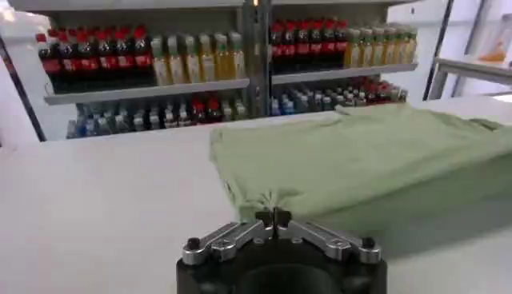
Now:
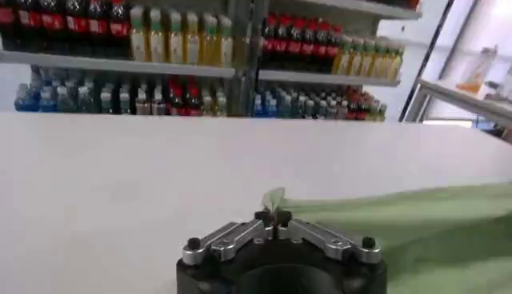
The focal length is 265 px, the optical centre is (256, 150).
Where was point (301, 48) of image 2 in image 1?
[309, 48]
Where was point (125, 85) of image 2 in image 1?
[153, 108]
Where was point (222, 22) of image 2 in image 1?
[232, 38]
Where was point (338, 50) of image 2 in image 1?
[347, 44]
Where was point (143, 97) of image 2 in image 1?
[170, 116]
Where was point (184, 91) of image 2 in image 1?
[206, 106]
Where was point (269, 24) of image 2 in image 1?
[275, 31]
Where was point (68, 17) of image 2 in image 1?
[101, 58]
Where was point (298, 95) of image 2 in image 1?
[314, 94]
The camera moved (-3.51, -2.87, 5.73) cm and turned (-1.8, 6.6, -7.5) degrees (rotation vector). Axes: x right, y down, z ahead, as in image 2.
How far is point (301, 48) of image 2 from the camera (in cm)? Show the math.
In image 1: (309, 48)
Lens distortion: small
With the camera's turn undone = (309, 48) rotated by (1.8, -6.6, 7.5) degrees = (292, 46)
Disparity in x = 292 - 301 = -9 px, too small to triangulate
Estimated depth ≈ 127.4 cm
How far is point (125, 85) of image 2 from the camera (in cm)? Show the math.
In image 1: (153, 108)
Lens distortion: small
With the camera's turn undone = (153, 108) rotated by (1.8, -6.6, 7.5) degrees = (123, 81)
Disparity in y = 81 - 85 = -4 px, too small to triangulate
Estimated depth ≈ 124.2 cm
